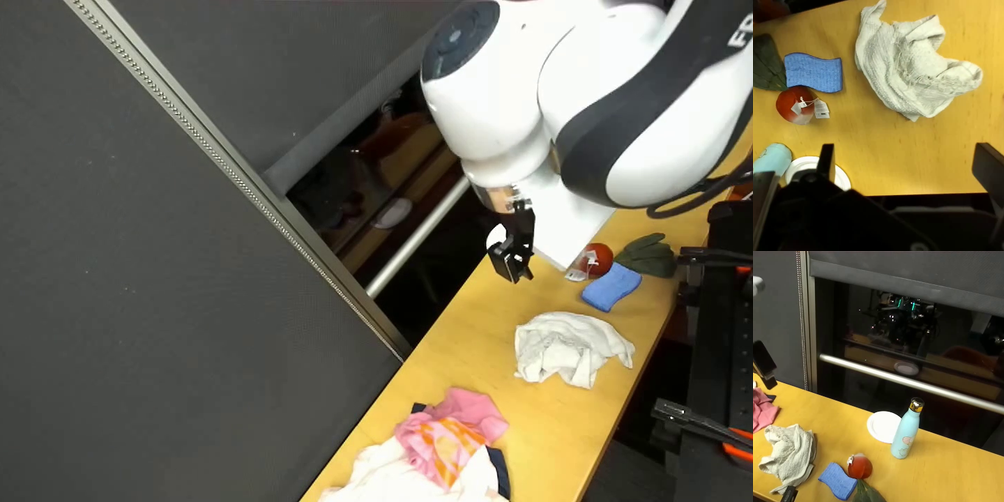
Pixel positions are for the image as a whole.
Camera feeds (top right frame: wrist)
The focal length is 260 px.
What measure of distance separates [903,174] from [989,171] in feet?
1.56

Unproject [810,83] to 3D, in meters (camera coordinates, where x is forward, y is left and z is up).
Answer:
(0.499, 0.135, 0.084)

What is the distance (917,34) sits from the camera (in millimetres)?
406

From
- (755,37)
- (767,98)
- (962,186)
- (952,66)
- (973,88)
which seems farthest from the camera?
(962,186)

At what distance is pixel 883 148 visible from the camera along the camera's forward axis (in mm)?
586

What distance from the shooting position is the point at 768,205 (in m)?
0.09

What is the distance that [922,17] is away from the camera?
440 millimetres

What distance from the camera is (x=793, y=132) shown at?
0.60m

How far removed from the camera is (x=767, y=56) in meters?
0.49

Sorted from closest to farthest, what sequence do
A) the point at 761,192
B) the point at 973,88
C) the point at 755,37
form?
the point at 761,192 < the point at 973,88 < the point at 755,37

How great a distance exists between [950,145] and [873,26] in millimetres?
292

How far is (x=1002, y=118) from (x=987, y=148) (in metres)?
0.40

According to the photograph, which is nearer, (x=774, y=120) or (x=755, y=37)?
(x=755, y=37)

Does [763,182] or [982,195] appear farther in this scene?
[982,195]

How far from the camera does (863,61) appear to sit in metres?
0.45

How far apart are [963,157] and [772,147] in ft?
1.44

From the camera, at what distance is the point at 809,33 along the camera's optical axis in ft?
1.56

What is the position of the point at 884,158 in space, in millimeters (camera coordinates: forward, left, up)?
(600, -14, -78)

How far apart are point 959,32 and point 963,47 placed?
0.092ft

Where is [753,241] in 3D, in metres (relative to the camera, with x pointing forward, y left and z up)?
(0.074, 0.038, -0.035)

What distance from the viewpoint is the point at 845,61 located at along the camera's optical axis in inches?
19.52

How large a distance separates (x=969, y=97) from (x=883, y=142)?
20.1 centimetres

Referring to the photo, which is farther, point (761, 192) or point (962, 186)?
point (962, 186)
